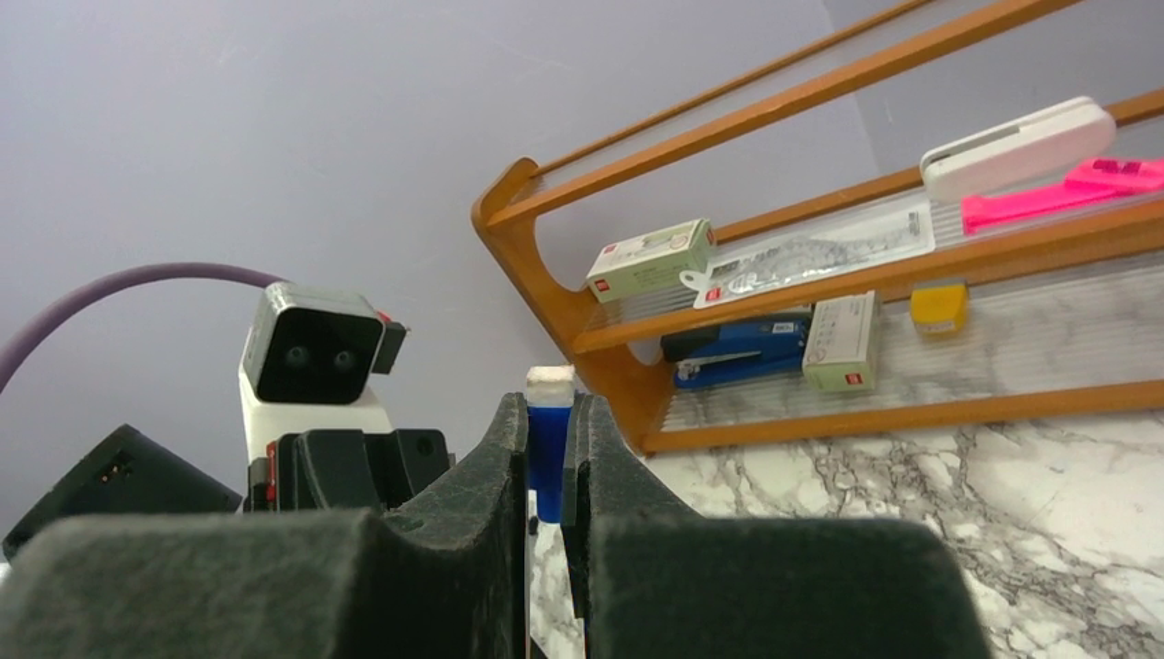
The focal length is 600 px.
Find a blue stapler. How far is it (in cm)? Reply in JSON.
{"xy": [750, 349], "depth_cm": 59.4}
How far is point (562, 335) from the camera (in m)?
0.53
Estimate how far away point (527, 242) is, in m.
0.51
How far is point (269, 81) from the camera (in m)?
0.51
